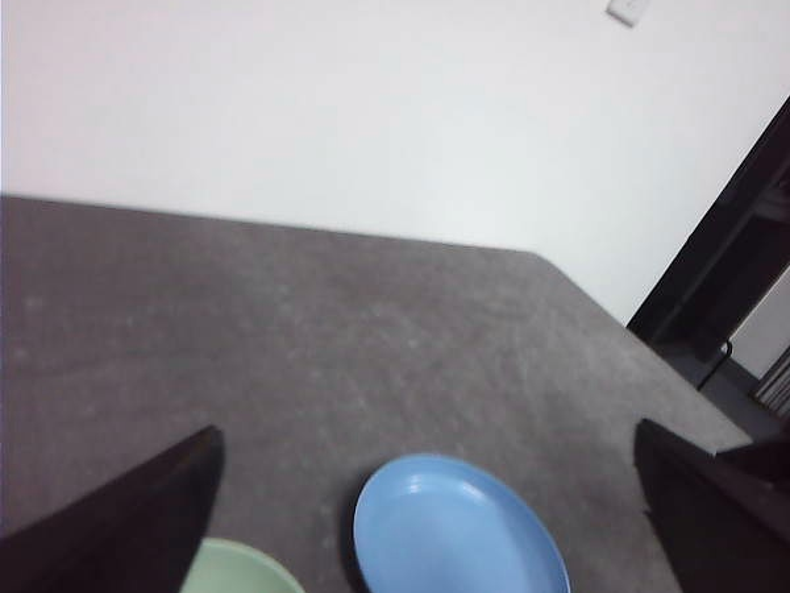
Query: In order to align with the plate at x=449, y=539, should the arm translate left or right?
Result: Right
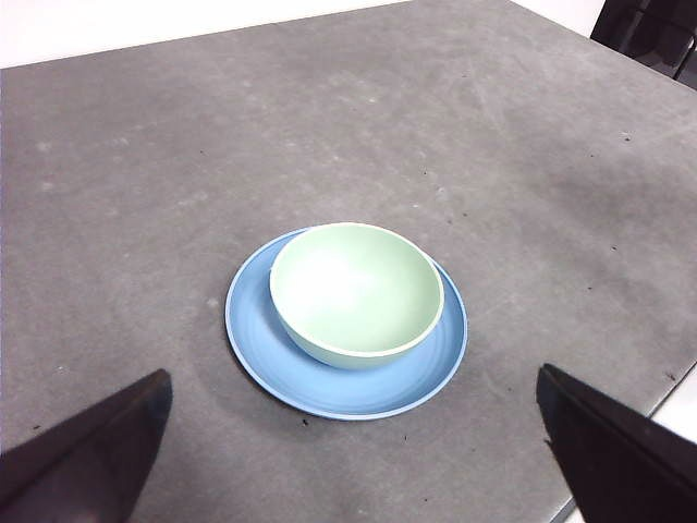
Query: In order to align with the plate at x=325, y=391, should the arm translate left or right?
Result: Left
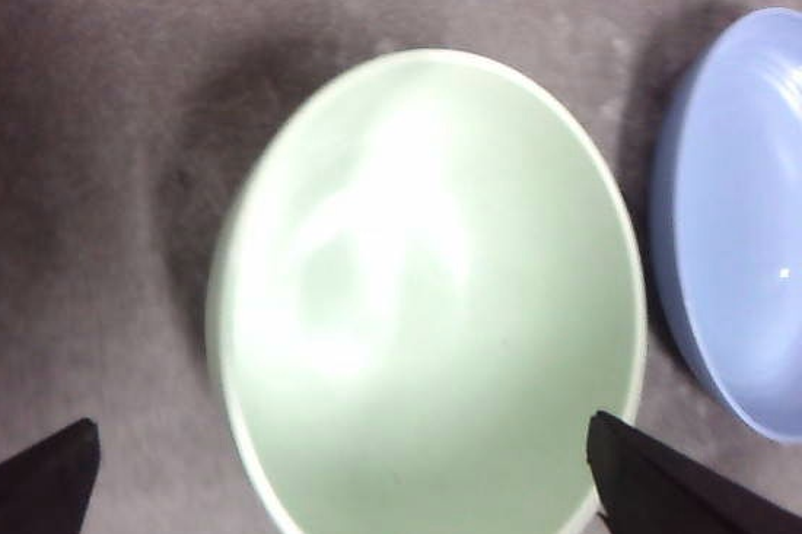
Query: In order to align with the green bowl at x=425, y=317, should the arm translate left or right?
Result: Right
